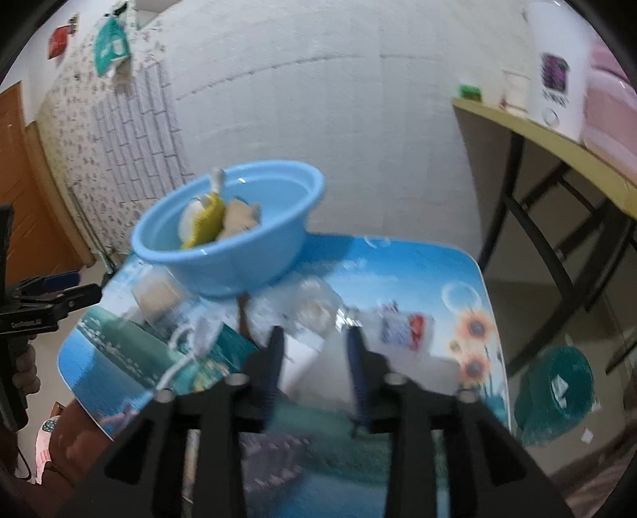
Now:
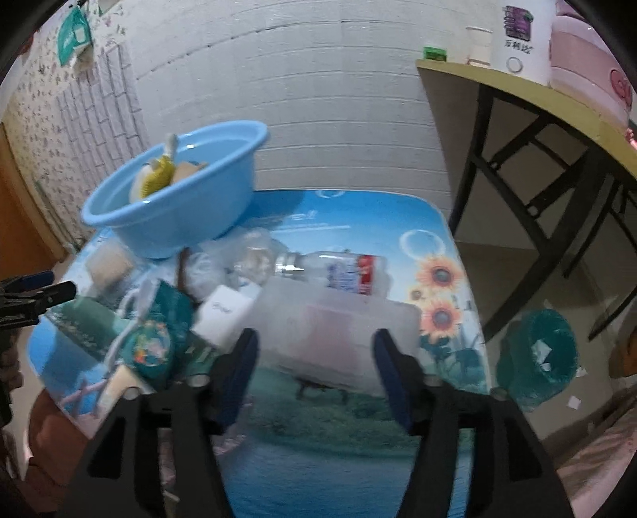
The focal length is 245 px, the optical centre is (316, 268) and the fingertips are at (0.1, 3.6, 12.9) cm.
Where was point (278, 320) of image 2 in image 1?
[339, 371]
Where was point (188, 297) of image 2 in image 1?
[251, 343]
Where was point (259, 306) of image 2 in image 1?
[323, 358]
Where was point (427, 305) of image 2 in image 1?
[463, 356]
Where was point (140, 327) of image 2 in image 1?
[198, 365]
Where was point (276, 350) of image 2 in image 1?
[336, 396]
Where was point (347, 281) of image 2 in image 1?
[399, 336]
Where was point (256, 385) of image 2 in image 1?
[314, 424]
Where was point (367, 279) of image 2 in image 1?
[417, 337]
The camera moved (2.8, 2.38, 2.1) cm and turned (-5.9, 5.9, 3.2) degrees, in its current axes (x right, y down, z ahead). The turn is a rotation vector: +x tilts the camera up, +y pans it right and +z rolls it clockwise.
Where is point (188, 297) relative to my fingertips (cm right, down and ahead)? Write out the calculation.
Match in image 1: (251, 343)
Lens distortion: too large to triangulate
Depth by eye: about 16.4 cm
Right of the camera: about -9.5 cm
Down from the camera: about 2.2 cm
Offset = (right, down, depth) - fingertips = (-9.5, 2.2, 16.4) - (0.1, 3.6, 12.9) = (-9.6, -1.4, 3.5) cm
Between the fingers? no
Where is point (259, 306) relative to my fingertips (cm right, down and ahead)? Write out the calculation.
Match in image 1: (323, 358)
Lens distortion: small
Corrected for the turn = (323, 358) rotated by (5.9, -5.9, -3.2) degrees = (302, 331)
Disparity in x = 302 - 259 = 43 px
Pixels from centre = 302 - 316 = -14 px
Depth = (focal length * move right - pixels from centre * move ahead) / disparity = (245 * 2.8 - (-14) * 2.1) / 43 = (686 - (-29.4)) / 43 = 715.4 / 43 = 16.6 cm
Right of the camera = (x - centre x) * depth / focal length = (259 - 316) * 16.6 / 245 = -3.9 cm
Down from the camera = (y - centre y) * depth / focal length = (306 - 268) * 16.6 / 245 = 2.6 cm
Offset = (right, down, depth) - fingertips = (-3.9, 2.6, 16.6) - (0.1, 3.6, 12.9) = (-4.0, -1.0, 3.7) cm
Between the fingers? no
